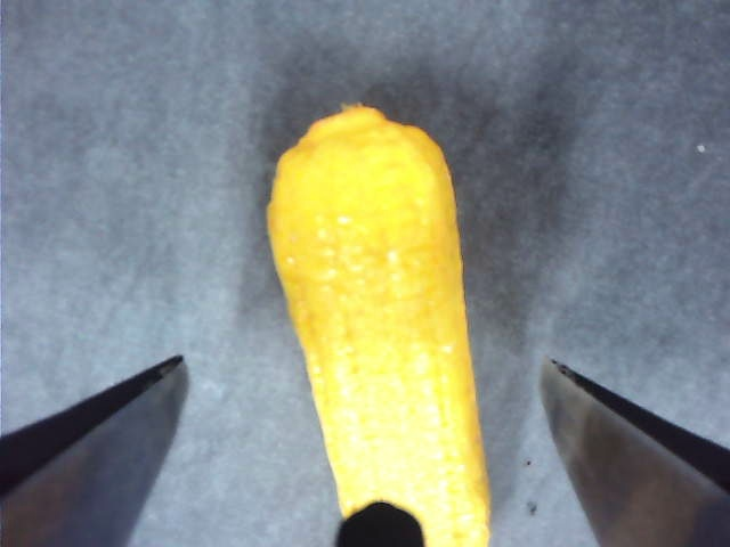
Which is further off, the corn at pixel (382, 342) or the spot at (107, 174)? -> The spot at (107, 174).
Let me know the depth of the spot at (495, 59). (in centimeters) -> Around 13.1 cm.
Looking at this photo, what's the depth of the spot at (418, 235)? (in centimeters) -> Around 10.2 cm.
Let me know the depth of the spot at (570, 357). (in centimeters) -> Around 14.9 cm.
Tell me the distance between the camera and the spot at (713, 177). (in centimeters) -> Around 13.5 cm.
